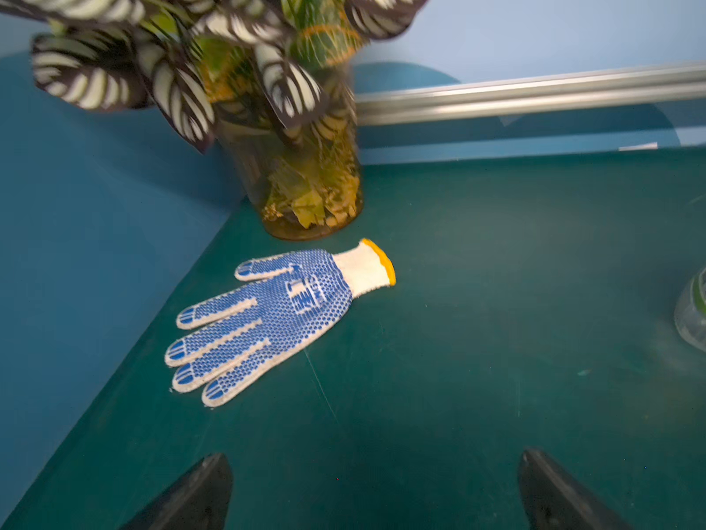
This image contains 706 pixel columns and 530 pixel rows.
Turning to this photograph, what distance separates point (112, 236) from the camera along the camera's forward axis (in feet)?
1.098

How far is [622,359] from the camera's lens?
196 millimetres

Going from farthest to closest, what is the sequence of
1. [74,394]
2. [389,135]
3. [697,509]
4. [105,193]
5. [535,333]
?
[389,135] > [105,193] > [74,394] > [535,333] > [697,509]

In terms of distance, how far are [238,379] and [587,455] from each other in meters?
0.248

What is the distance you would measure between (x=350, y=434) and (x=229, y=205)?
1.169 feet

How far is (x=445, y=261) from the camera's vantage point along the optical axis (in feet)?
0.964

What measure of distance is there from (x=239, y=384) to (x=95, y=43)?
0.220m

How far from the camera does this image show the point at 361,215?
1.228 feet

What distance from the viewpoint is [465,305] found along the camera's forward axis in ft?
0.828

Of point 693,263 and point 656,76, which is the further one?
point 656,76

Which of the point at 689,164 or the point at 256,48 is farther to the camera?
the point at 689,164

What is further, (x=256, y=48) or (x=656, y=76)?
(x=656, y=76)

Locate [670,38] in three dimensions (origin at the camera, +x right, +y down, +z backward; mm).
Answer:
(375, -250, -340)

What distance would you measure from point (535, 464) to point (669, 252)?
11.94 inches

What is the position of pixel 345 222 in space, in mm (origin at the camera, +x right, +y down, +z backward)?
(-8, -46, -363)

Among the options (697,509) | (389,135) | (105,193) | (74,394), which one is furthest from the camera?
(389,135)

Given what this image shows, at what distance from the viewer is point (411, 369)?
222 mm

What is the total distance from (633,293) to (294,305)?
0.296m

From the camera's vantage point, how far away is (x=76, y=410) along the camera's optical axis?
0.263 metres

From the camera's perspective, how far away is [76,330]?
0.303 meters

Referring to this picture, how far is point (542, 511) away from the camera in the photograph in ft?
0.239

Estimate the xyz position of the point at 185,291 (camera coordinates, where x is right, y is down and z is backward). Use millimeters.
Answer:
(-178, 28, -333)

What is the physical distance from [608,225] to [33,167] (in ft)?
1.730
